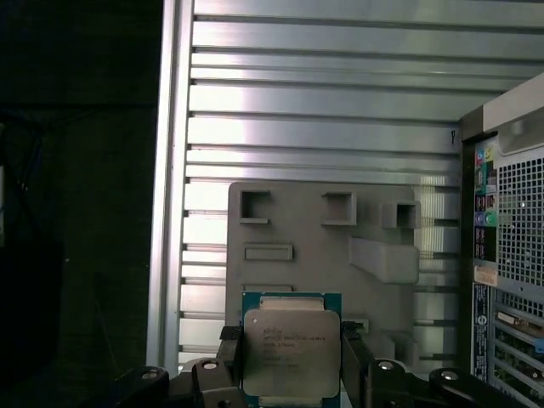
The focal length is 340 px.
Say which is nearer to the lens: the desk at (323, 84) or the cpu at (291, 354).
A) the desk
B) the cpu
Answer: B) the cpu
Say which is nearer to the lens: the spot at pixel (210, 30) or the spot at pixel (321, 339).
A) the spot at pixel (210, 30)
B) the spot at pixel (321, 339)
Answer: B) the spot at pixel (321, 339)
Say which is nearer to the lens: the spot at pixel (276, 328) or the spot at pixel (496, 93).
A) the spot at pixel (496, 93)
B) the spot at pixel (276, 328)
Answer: B) the spot at pixel (276, 328)
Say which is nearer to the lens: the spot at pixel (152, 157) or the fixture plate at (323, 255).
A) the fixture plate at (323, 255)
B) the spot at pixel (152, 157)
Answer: A) the fixture plate at (323, 255)
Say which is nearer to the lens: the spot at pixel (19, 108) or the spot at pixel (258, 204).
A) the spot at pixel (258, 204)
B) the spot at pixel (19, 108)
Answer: A) the spot at pixel (258, 204)
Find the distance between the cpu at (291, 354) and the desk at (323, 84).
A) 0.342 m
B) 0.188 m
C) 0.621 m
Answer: A) 0.342 m
